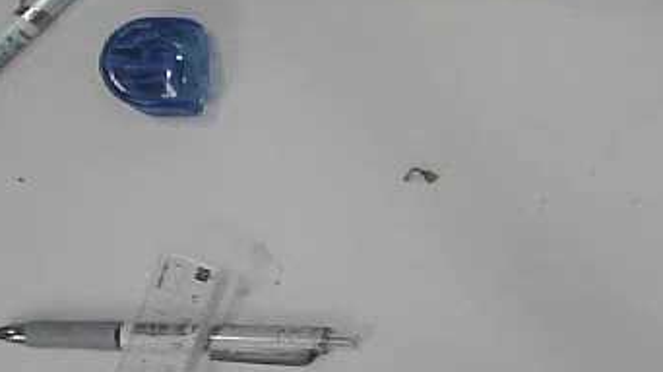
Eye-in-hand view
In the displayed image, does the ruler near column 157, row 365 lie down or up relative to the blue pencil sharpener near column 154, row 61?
down

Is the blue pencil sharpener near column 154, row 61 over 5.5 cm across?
No

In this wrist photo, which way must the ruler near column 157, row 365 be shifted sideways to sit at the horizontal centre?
right

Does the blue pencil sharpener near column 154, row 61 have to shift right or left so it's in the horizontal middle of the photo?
right

